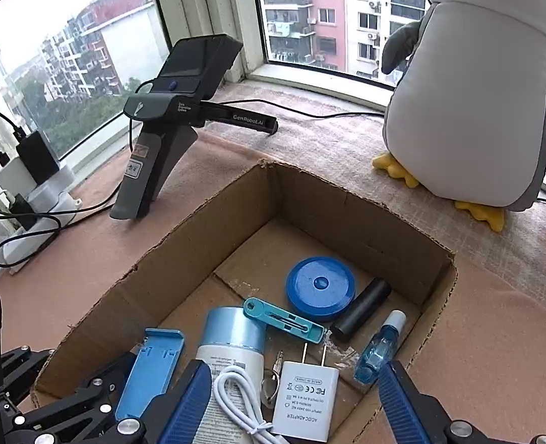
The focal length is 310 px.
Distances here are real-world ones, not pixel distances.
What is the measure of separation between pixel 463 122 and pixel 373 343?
0.664 ft

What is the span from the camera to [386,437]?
0.472ft

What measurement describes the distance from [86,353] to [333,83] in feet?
1.643

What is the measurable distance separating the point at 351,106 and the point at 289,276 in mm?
335

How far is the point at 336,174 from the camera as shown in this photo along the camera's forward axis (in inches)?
13.04

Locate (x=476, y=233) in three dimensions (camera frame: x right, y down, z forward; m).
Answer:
(0.195, 0.004, 0.255)

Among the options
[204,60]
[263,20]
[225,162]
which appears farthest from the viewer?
[263,20]

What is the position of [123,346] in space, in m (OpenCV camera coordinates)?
(-0.114, 0.089, 0.201)

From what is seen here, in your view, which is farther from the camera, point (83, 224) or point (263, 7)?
point (263, 7)

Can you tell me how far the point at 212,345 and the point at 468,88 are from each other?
28.1cm

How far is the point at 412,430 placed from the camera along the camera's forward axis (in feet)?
0.212

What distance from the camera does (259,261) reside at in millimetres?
244

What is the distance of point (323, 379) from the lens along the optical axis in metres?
0.159

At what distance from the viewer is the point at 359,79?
18.92 inches

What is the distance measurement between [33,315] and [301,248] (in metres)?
0.273

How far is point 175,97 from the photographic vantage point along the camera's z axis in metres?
0.266

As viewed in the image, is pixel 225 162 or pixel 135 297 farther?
pixel 225 162

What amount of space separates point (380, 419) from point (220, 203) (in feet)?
0.596

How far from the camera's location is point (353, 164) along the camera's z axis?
0.342 meters

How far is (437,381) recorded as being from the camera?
0.539 ft

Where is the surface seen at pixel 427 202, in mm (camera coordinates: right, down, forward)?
(155, -24, 288)

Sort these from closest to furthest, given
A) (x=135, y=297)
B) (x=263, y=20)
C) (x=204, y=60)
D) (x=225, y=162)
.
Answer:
(x=135, y=297), (x=204, y=60), (x=225, y=162), (x=263, y=20)

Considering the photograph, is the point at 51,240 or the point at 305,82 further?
the point at 305,82
